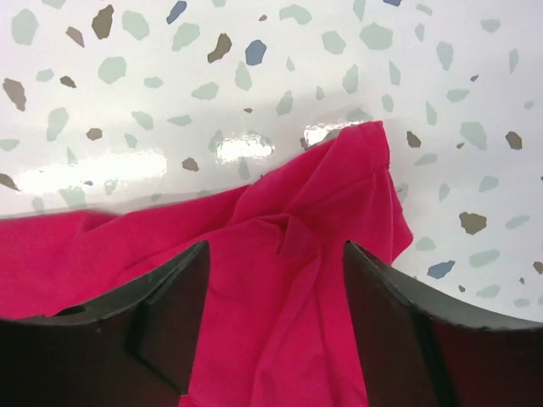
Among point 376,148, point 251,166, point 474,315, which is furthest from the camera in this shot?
point 251,166

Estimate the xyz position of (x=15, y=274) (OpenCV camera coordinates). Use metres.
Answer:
(-0.183, 0.046, 0.230)

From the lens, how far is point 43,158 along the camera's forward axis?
219 mm

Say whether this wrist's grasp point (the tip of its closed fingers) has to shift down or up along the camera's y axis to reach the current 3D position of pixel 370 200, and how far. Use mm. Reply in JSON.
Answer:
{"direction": "up", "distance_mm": 23}

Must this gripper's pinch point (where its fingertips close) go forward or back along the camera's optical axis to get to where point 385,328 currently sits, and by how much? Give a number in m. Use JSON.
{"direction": "back", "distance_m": 0.060}

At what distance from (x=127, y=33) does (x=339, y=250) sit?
0.614ft

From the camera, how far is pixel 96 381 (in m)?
0.06

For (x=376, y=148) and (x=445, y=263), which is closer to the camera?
(x=376, y=148)

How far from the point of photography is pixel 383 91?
0.21 meters

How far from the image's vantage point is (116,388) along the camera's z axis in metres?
0.07

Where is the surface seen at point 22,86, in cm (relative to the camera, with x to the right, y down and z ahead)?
(-16.3, -7.8, 21.0)

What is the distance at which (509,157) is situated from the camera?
0.22 metres

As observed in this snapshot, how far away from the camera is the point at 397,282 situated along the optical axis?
95 mm

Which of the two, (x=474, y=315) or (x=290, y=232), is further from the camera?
(x=290, y=232)

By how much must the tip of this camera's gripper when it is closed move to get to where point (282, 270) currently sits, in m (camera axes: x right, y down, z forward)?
(0.004, 0.021, 0.063)

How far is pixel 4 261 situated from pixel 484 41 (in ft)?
1.14

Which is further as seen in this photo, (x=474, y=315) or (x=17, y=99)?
(x=17, y=99)

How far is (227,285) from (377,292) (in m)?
0.14

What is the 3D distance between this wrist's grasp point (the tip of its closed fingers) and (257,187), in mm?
65

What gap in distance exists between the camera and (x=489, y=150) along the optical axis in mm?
216

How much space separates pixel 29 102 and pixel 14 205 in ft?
0.23

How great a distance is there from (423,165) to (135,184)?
0.19m

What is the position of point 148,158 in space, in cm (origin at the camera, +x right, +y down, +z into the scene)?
(-8.5, -3.3, 21.9)

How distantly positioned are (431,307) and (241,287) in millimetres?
155

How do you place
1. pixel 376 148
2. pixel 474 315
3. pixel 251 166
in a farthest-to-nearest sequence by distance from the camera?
pixel 251 166
pixel 376 148
pixel 474 315

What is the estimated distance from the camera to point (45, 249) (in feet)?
0.74

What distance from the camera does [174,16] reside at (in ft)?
0.66
